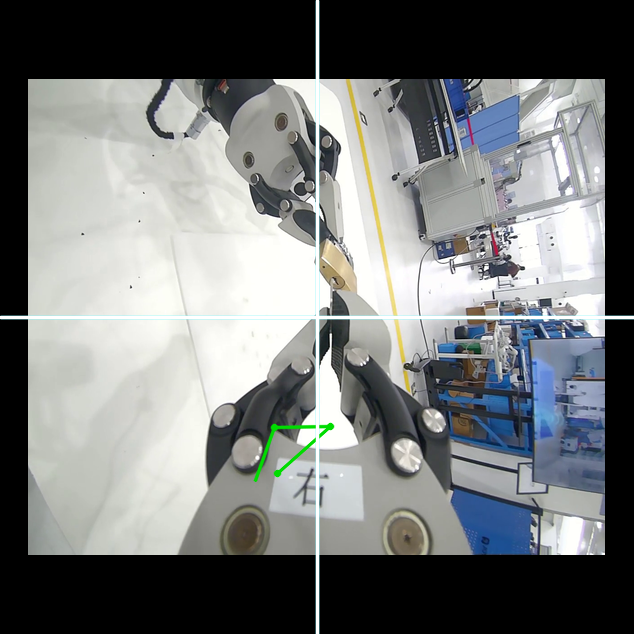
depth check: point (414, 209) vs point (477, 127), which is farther Point (477, 127)
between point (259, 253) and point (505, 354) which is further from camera Point (505, 354)
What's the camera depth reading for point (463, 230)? ~236 cm
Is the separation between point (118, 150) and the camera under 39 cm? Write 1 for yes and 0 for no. 1
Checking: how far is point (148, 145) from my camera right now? ~24 cm
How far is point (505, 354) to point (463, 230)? ~142 cm
